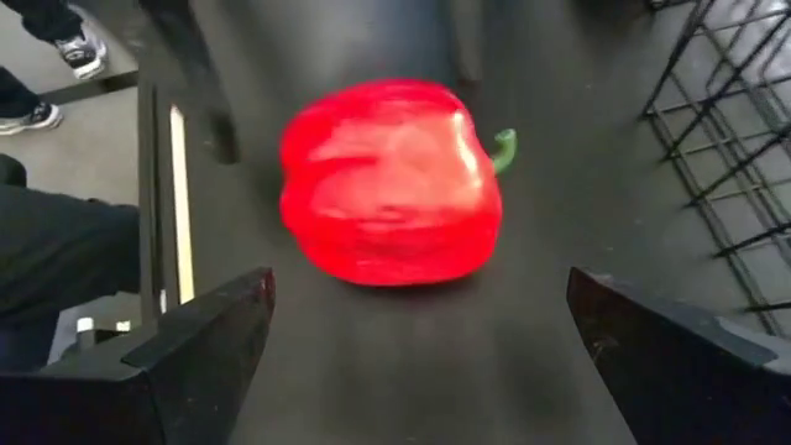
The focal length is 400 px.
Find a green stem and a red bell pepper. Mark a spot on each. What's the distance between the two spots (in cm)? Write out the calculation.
Green stem: at (507, 136), depth ~ 20.1 cm
Red bell pepper: at (391, 204), depth ~ 13.5 cm
Gap across the image ~ 6.9 cm
Depth gap = 20.1 - 13.5 = 6.6 cm
Distance = sqrt(gap across the image**2 + depth gap**2) = sqrt(6.9**2 + 6.6**2) = 9.5 cm
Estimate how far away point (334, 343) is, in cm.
19.6
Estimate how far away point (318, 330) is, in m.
0.20
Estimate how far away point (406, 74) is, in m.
0.24
